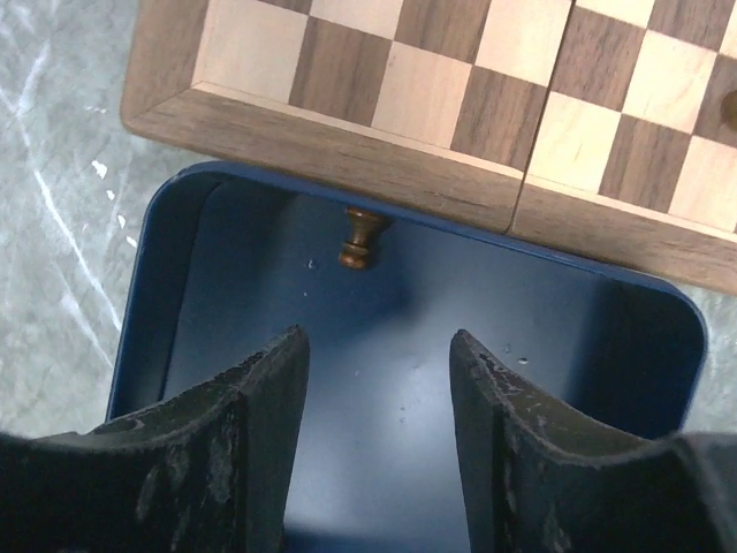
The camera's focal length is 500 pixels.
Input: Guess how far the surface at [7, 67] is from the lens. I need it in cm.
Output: Somewhere near 19.5 cm.
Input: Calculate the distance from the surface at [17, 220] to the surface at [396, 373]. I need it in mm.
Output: About 164 mm, straight-line.
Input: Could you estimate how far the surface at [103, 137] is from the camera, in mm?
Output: 199 mm, roughly.
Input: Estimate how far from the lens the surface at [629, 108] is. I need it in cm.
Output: It's about 17.8 cm away.
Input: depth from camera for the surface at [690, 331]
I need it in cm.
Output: It's roughly 16.1 cm from the lens.
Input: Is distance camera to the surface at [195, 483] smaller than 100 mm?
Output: yes
